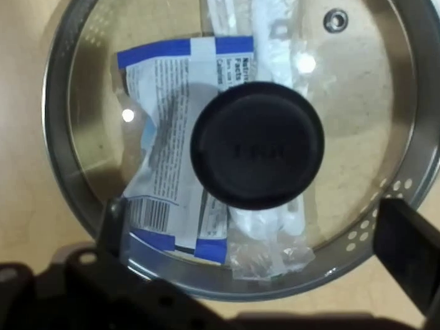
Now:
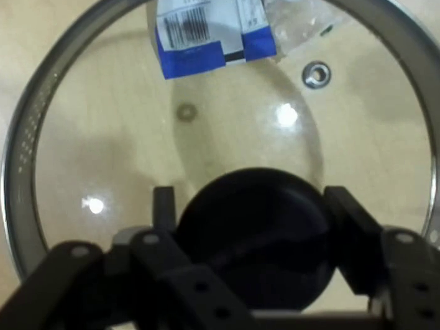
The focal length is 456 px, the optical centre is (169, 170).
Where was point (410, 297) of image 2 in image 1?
on the gripper
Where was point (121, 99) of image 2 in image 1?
hidden
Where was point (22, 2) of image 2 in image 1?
[1, 182]
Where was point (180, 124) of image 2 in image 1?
hidden
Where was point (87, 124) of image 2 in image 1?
hidden
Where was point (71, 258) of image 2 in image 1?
on the gripper
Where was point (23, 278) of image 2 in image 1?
on the gripper
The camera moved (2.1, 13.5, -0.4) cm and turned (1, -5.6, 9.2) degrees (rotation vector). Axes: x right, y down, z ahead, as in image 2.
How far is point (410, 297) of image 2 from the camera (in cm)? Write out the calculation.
Same point in image 1: it moves with the camera, so can't triangulate
Estimated depth ~ 9.4 cm
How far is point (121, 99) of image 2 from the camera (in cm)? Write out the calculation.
Same point in image 1: hidden, so can't triangulate
Estimated depth ~ 30.7 cm
